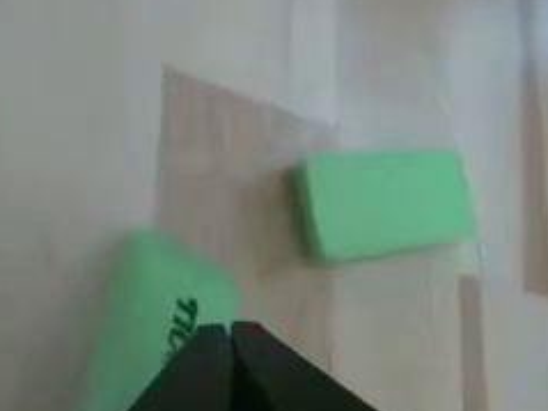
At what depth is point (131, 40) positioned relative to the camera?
139 millimetres

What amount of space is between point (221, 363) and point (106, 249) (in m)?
0.045

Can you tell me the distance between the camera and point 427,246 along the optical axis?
0.172 m

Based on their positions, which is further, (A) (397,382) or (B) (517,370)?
(B) (517,370)

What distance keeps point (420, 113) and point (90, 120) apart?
0.097 m

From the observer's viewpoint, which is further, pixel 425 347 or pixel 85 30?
pixel 425 347

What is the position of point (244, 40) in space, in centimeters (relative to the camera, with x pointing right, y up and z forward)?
(-0.7, 3.5, 15.9)

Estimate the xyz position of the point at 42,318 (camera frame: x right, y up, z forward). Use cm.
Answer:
(-3.8, -1.8, 11.6)

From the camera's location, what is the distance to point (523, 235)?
0.718ft

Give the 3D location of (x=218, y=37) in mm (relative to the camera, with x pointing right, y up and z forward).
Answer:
(-12, 35, 154)

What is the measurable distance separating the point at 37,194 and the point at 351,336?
0.254ft

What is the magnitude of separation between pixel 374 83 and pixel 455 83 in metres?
0.034

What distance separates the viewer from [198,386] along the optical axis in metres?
0.081

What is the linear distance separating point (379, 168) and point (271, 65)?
0.032 m

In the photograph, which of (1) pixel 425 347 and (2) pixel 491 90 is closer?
(1) pixel 425 347

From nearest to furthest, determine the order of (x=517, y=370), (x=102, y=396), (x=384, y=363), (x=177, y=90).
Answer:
(x=102, y=396)
(x=177, y=90)
(x=384, y=363)
(x=517, y=370)

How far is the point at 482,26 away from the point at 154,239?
0.136m

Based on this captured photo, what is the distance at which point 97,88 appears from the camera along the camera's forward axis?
0.431 feet

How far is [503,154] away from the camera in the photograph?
0.721 feet

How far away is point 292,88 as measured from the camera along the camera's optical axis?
0.166m

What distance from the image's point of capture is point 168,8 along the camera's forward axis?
14.7 centimetres

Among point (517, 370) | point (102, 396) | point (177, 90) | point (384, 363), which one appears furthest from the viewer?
point (517, 370)

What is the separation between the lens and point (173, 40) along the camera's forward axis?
146 millimetres
